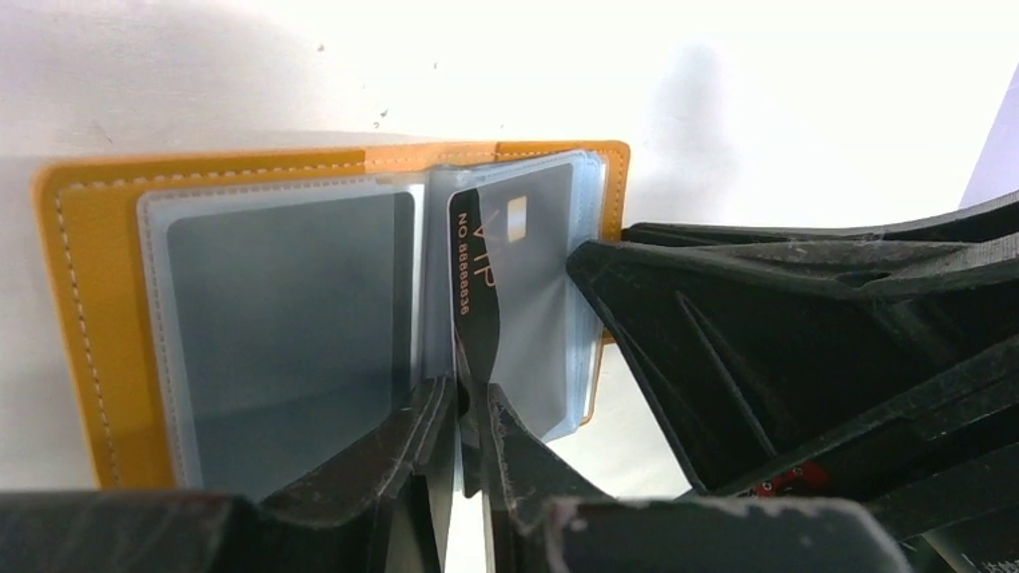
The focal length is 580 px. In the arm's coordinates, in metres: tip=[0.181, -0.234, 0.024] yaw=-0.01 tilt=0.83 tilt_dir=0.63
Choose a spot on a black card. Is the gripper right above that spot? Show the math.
Black card: pixel (476, 255)
Spot straight below the gripper: (429, 369)
Error right in the image ≈ 0.014 m
Error up in the image ≈ 0.031 m
Image right, in the arm's axes = (cos(yaw), sin(yaw)) = (cos(-0.01), sin(-0.01)) = (1.000, -0.010)
Image up, in the arm's axes = (-sin(yaw), cos(yaw)) = (0.010, 1.000)
Move = error right × image right + error up × image up = 0.014 × (1.000, -0.010) + 0.031 × (0.010, 1.000) = (0.014, 0.031) m
New position = tip + move = (0.181, -0.234) + (0.014, 0.031) = (0.195, -0.203) m
Length of the move = √(0.014² + 0.031²) = 0.034 m
Lined up (within 0.02 m)? 0.034 ≥ 0.02, so no
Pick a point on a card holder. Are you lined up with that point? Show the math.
Card holder: pixel (96, 295)
Spot straight below the gripper: (429, 369)
Error right in the image ≈ -0.070 m
Error up in the image ≈ 0.040 m
Image right, in the arm's axes = (cos(yaw), sin(yaw)) = (cos(-0.01), sin(-0.01)) = (1.000, -0.010)
Image up, in the arm's axes = (-sin(yaw), cos(yaw)) = (0.010, 1.000)
Move = error right × image right + error up × image up = -0.070 × (1.000, -0.010) + 0.040 × (0.010, 1.000) = (-0.070, 0.041) m
New position = tip + move = (0.181, -0.234) + (-0.070, 0.041) = (0.111, -0.193) m
Length of the move = √((-0.070)² + 0.041²) = 0.081 m
Lined up (within 0.02 m)? 0.081 ≥ 0.02, so no
